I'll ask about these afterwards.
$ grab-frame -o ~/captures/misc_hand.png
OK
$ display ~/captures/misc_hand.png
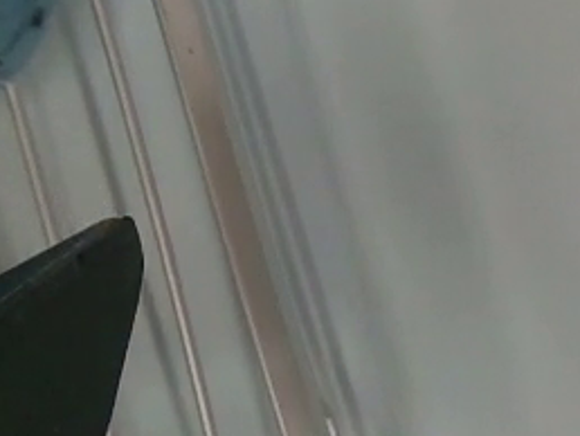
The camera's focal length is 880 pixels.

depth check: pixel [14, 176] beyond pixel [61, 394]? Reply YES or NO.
YES
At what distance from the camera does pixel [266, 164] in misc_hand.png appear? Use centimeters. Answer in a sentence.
The z-distance from the camera to pixel [266, 164] in misc_hand.png is 28.9 cm.
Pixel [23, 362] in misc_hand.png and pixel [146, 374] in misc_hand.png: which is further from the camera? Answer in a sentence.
Depth comparison of pixel [23, 362] in misc_hand.png and pixel [146, 374] in misc_hand.png: the farther is pixel [146, 374] in misc_hand.png.
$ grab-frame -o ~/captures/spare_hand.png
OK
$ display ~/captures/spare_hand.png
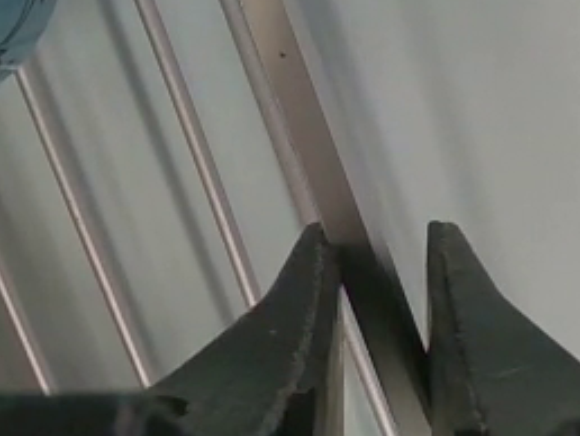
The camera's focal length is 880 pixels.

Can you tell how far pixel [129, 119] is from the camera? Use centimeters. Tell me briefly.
The range from the camera to pixel [129, 119] is 23.3 cm.
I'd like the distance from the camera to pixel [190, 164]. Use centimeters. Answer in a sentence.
From the viewpoint of this photo, pixel [190, 164] is 23.3 cm away.
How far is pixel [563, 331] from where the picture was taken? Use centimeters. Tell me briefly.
The picture puts pixel [563, 331] at a depth of 23.3 cm.
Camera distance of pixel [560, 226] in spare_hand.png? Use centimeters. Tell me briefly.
Pixel [560, 226] in spare_hand.png sits 22.6 cm from the camera.
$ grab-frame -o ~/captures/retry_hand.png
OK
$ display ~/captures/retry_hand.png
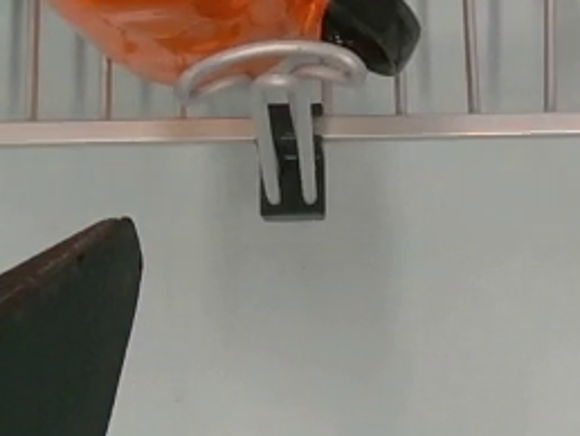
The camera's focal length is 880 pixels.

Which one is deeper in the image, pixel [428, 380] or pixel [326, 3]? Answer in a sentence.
In terms of distance to the camera, between pixel [326, 3] and pixel [428, 380] the larger belongs to pixel [428, 380].
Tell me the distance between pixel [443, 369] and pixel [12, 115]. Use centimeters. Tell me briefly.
The straight-line distance between pixel [443, 369] and pixel [12, 115] is 18.4 cm.
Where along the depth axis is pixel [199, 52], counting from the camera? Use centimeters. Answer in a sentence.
From the viewpoint of this photo, pixel [199, 52] is 23.8 cm away.
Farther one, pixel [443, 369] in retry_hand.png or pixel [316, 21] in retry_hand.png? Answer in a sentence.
Seen from the camera, of pixel [443, 369] in retry_hand.png and pixel [316, 21] in retry_hand.png the further one is pixel [443, 369] in retry_hand.png.
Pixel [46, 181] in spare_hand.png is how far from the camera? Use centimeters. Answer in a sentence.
The camera is separated from pixel [46, 181] in spare_hand.png by 24.1 cm.
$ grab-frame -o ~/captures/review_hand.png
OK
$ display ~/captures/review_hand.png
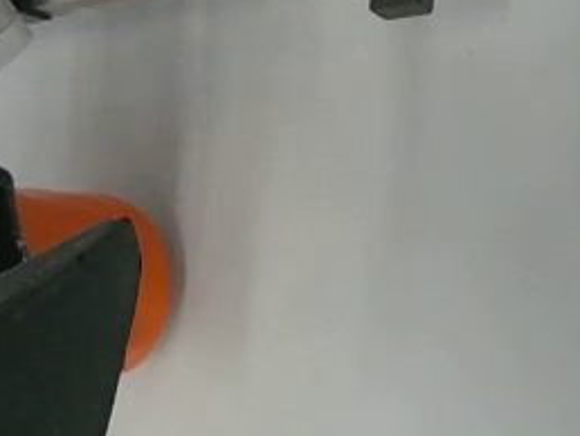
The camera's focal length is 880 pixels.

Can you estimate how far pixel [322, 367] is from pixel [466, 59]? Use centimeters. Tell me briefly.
The straight-line distance between pixel [466, 59] and pixel [322, 367] is 13.8 cm.
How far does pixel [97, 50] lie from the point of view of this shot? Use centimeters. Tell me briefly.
The camera depth at pixel [97, 50] is 45.4 cm.
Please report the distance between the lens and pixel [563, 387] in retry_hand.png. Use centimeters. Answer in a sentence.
Relative to the camera, pixel [563, 387] in retry_hand.png sits at a depth of 31.9 cm.
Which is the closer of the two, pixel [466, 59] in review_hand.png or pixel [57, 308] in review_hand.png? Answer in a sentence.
When pixel [466, 59] in review_hand.png and pixel [57, 308] in review_hand.png are compared by distance to the camera, the closer is pixel [57, 308] in review_hand.png.
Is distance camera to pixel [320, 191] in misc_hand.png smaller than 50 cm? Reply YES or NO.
YES
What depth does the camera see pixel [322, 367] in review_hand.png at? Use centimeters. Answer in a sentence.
From the lens, pixel [322, 367] in review_hand.png is about 36.6 cm away.
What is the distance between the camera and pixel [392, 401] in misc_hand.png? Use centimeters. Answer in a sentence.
The camera sees pixel [392, 401] in misc_hand.png at a depth of 28.8 cm.
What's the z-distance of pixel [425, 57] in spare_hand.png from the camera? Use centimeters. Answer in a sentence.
Measured from the camera, pixel [425, 57] in spare_hand.png is 22.0 cm away.
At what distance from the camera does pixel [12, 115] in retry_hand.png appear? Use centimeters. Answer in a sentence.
The estimated depth of pixel [12, 115] in retry_hand.png from the camera is 33.6 cm.
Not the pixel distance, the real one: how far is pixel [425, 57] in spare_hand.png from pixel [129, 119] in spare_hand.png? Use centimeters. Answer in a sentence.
The straight-line distance between pixel [425, 57] in spare_hand.png and pixel [129, 119] in spare_hand.png is 7.9 cm.
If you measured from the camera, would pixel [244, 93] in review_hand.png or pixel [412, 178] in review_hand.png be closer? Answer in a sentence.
When pixel [244, 93] in review_hand.png and pixel [412, 178] in review_hand.png are compared by distance to the camera, the closer is pixel [412, 178] in review_hand.png.
